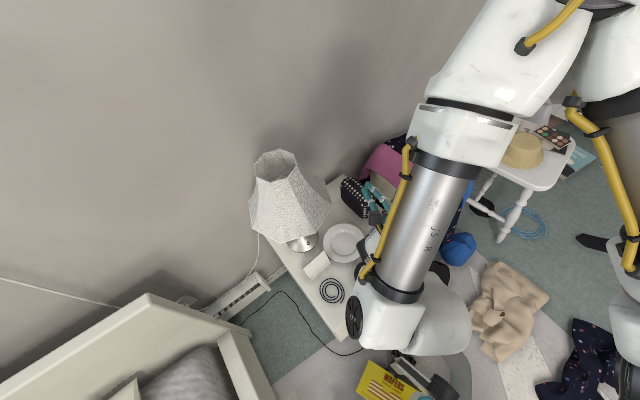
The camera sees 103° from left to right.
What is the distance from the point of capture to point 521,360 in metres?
1.091

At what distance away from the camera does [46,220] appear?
1.721 ft

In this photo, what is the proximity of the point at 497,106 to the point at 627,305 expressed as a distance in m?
0.217

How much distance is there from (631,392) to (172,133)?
2.523 feet

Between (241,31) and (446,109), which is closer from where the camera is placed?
(446,109)

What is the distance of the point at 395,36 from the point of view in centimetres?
80.5

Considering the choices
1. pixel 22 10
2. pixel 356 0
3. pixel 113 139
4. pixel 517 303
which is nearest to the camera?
pixel 22 10

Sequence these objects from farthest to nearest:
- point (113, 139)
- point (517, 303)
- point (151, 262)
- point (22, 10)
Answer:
point (517, 303) > point (151, 262) > point (113, 139) > point (22, 10)

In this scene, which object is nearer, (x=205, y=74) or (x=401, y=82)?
(x=205, y=74)

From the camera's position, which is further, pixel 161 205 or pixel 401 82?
pixel 401 82

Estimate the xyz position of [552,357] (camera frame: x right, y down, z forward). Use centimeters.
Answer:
(99.0, 67.1, 108.6)

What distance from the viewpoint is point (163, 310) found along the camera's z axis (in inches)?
26.16

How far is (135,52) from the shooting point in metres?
0.443

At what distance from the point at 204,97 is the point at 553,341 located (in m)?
1.628

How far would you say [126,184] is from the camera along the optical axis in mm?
579

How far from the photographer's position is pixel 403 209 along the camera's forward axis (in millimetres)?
242

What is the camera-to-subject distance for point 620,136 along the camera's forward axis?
0.579 ft

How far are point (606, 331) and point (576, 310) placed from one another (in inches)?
4.53

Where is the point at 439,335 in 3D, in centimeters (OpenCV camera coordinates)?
(13.1, 14.8, 27.9)

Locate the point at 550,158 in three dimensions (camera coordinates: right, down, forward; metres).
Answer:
(1.009, -0.182, 1.116)

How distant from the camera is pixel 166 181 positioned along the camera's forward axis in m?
0.635

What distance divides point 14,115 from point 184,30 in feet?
0.984

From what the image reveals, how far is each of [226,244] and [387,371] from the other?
849mm
